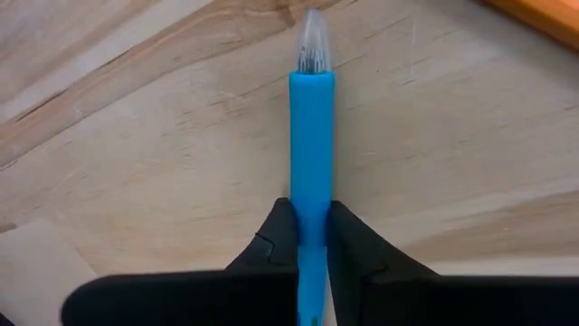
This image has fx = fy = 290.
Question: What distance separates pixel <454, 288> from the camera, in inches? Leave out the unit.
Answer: 1.4

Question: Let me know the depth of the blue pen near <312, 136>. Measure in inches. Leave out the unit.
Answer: 3.3

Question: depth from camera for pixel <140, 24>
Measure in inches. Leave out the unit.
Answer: 3.4

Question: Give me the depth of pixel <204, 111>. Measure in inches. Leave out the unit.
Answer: 3.8

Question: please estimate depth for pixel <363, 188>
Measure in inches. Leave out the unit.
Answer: 3.9

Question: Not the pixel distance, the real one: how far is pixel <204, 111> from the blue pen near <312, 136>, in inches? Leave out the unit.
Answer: 1.5

